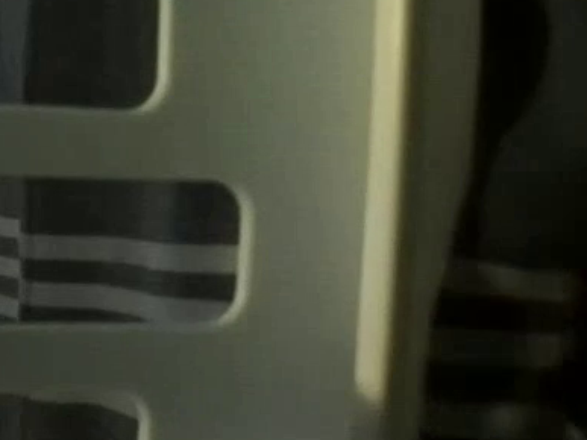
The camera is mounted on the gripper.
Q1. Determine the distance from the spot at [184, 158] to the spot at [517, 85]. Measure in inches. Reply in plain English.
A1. The real-world distance between the spot at [184, 158] and the spot at [517, 85] is approximately 2.0 inches.

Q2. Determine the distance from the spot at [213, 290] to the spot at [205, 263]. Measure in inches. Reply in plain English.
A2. The real-world distance between the spot at [213, 290] and the spot at [205, 263] is approximately 0.2 inches.

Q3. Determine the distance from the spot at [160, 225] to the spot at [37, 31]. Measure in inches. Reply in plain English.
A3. The real-world distance between the spot at [160, 225] and the spot at [37, 31] is approximately 3.0 inches.

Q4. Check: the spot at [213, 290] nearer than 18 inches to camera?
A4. yes

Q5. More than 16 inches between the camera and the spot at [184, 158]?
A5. no

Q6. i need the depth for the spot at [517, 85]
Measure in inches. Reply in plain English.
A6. The camera's distance to the spot at [517, 85] comes out to 6.6 inches.

